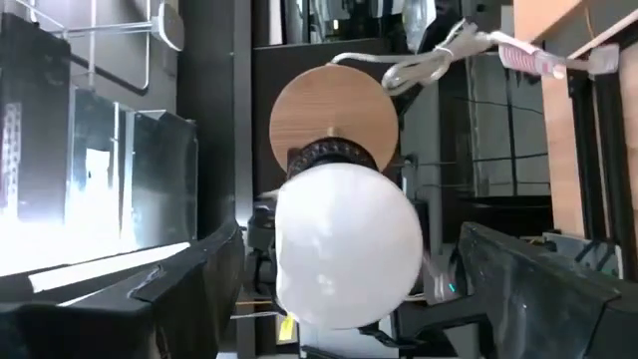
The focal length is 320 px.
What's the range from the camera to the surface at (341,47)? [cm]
329.3 cm
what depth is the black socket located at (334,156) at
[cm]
33.8 cm
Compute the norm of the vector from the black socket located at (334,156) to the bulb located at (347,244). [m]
0.226 m
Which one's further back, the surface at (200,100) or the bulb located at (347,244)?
the surface at (200,100)
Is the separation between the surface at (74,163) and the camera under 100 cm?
no
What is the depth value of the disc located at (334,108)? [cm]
34.6 cm
